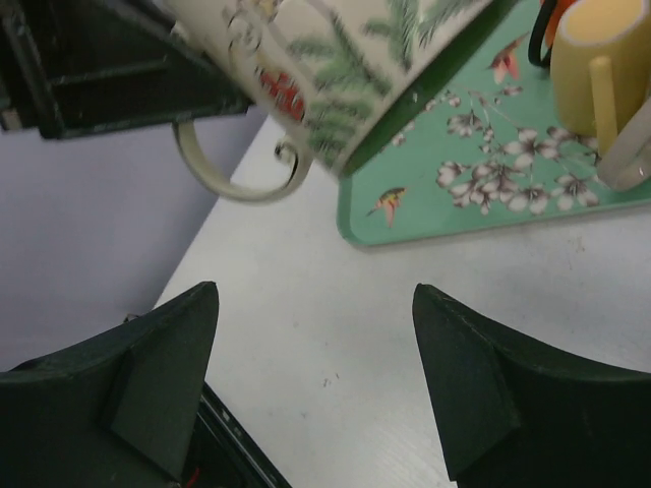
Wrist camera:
Question: Would tapping the mint flowered tray at pixel (486, 158) from the left move it closer to the middle of the image?
Answer: No.

Question: To centre the mint flowered tray at pixel (486, 158), which direction would be productive to pan, right or left?
Answer: Right.

